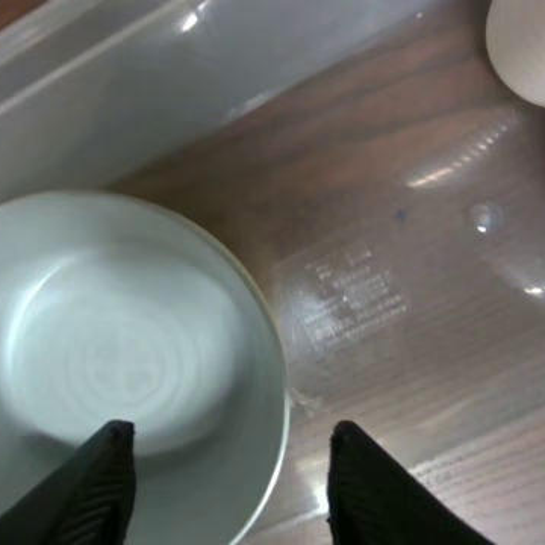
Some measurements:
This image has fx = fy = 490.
Question: Does the white bowl at [84, 356] lie on the left-hand or right-hand side of the gripper?
a: left
b: right
Answer: a: left

Question: How far does the camera sit from the white bowl at [84, 356]?
a: 18.5 cm
b: 10.0 cm
Answer: a: 18.5 cm

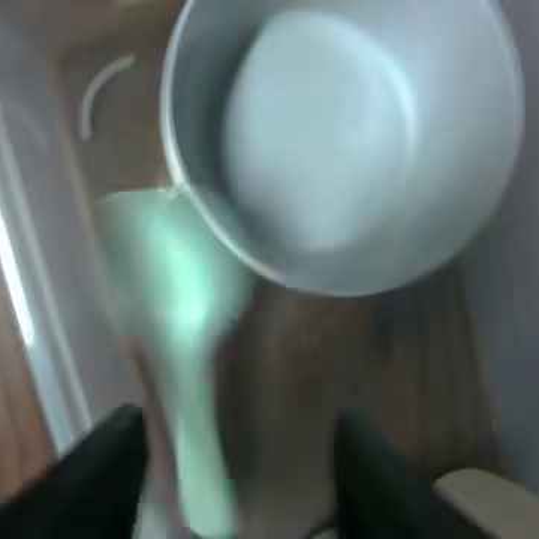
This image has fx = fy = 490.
Question: Does the pale green utensil at [180, 330] lie on the left-hand or right-hand side of the gripper?
a: right
b: left
Answer: b: left

Question: How far does the camera sit from the pale green utensil at [180, 330]?
a: 11.3 cm
b: 21.3 cm
Answer: b: 21.3 cm

